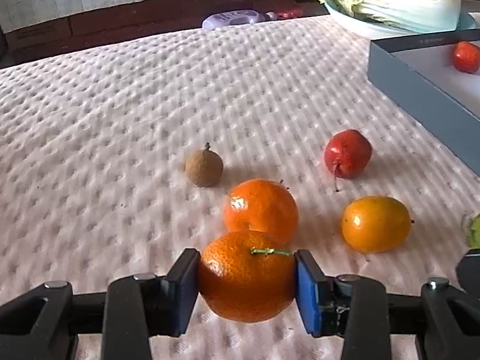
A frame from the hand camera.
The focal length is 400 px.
Q: Sweeping your gaze from the left side of the picture, which of the red fruit at (348, 151) or the large orange mandarin at (246, 285) would you notice earlier?
(1) the large orange mandarin (2) the red fruit
A: (1)
Q: To push the red fruit at (348, 151) off the nearer of the photo's left and right edges, which side of it do I poke, left or right?
(1) left (2) right
A: (1)
Q: If the picture were flipped upside down, would the large orange mandarin at (246, 285) be below the red fruit at (348, 151)?
(1) yes (2) no
A: (2)
